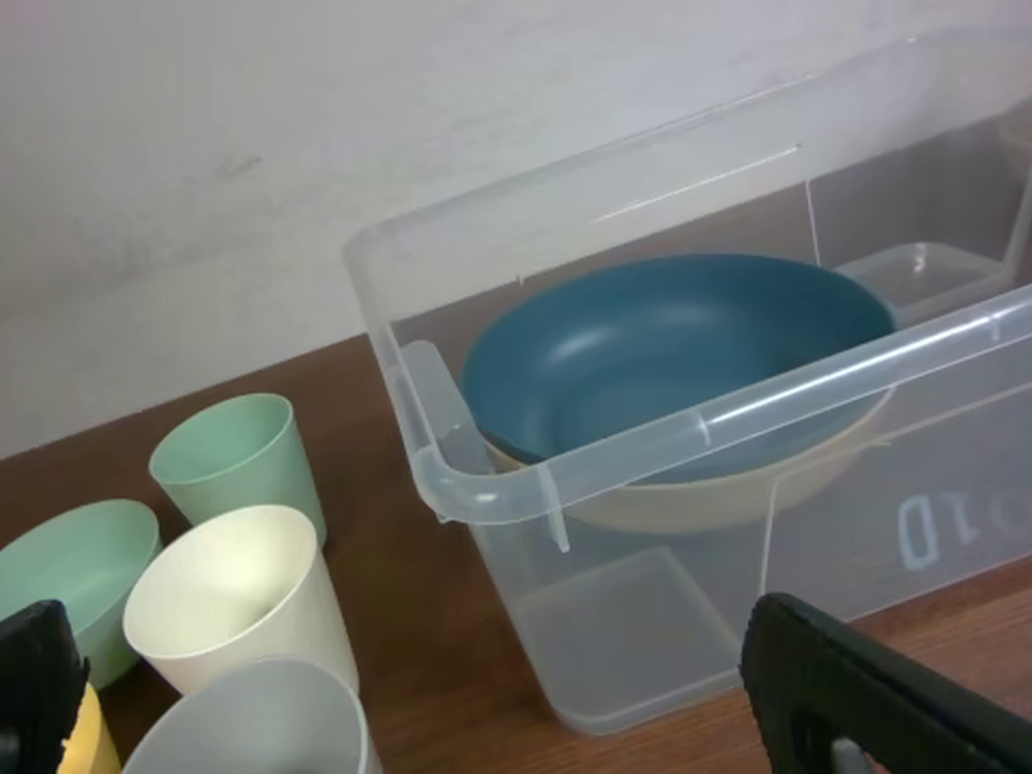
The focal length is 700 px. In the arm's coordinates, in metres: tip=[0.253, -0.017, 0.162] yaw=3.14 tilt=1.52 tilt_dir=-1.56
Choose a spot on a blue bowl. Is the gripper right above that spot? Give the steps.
Blue bowl: at (663, 332)
Spot straight below the gripper: below the image
Error right in the image ≈ 0.113 m
Error up in the image ≈ 0.318 m
Image right, in the arm's axes = (cos(yaw), sin(yaw)) = (cos(3.14), sin(3.14)) = (-1.000, 0.002)
Image up, in the arm's axes = (-sin(yaw), cos(yaw)) = (-0.002, -1.000)
Move = error right · image right + error up · image up = 0.113 · (-1.000, 0.002) + 0.318 · (-0.002, -1.000) = (-0.114, -0.318) m
New position = tip + move = (0.253, -0.017) + (-0.114, -0.318) = (0.139, -0.335) m
Length of the move = √((-0.114)² + (-0.318)²) = 0.338 m
Lined up (within 0.02 m)? 0.338 ≥ 0.02, so no
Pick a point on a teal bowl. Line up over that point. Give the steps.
Teal bowl: at (76, 562)
Spot straight below the gripper: below the image
Error right in the image ≈ -0.256 m
Error up in the image ≈ 0.246 m
Image right, in the arm's axes = (cos(yaw), sin(yaw)) = (cos(3.14), sin(3.14)) = (-1.000, 0.002)
Image up, in the arm's axes = (-sin(yaw), cos(yaw)) = (-0.002, -1.000)
Move = error right · image right + error up · image up = -0.256 · (-1.000, 0.002) + 0.246 · (-0.002, -1.000) = (0.256, -0.247) m
New position = tip + move = (0.253, -0.017) + (0.256, -0.247) = (0.509, -0.264) m
Length of the move = √(0.256² + (-0.247)²) = 0.356 m
Lined up to begin with (within 0.02 m)? 0.356 ≥ 0.02, so no
